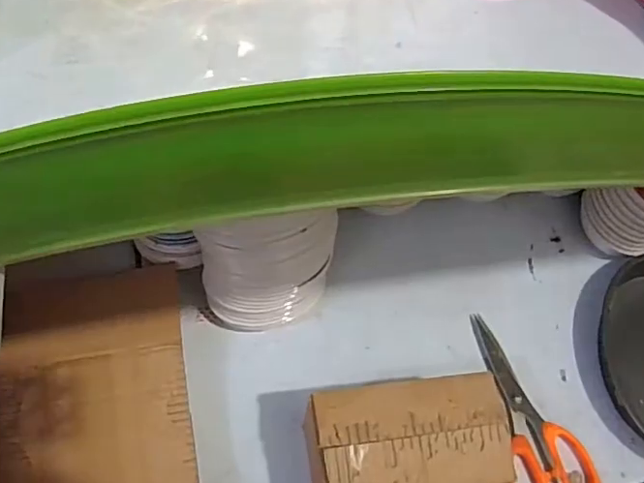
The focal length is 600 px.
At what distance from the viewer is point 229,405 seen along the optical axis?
0.45m

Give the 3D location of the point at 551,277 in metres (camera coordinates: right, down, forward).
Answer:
(0.222, 0.028, 0.545)

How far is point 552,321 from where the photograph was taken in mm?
519

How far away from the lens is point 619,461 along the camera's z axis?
0.45 m

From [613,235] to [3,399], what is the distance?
1.888 feet

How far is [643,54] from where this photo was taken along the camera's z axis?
0.17m

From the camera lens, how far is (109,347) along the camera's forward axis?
17.12 inches

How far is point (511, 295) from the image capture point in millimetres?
529

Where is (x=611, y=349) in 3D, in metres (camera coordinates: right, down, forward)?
(0.278, 0.091, 0.512)

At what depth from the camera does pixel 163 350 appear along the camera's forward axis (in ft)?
1.43

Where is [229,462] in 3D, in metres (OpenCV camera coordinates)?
(-0.071, 0.169, 0.431)

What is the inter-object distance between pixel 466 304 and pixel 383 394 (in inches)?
6.81

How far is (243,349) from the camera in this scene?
0.48 m

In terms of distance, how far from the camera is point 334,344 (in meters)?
0.49
